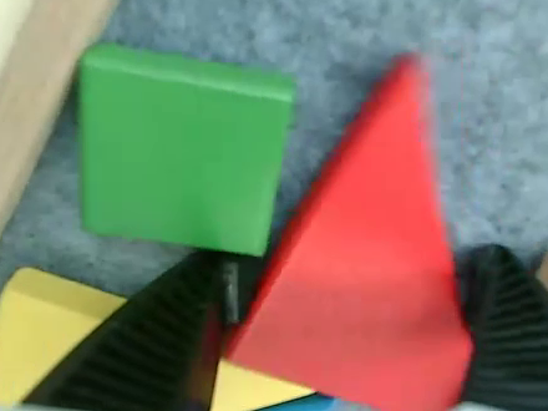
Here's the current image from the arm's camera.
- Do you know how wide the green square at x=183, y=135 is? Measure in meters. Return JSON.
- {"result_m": 0.032}
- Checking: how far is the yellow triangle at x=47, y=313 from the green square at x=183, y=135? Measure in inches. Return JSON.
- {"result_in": 1.9}
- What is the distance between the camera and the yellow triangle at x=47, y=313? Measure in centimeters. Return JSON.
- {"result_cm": 10.8}
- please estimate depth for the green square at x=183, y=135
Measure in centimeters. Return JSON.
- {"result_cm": 8.9}
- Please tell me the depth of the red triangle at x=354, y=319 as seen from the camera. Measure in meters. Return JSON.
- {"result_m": 0.102}
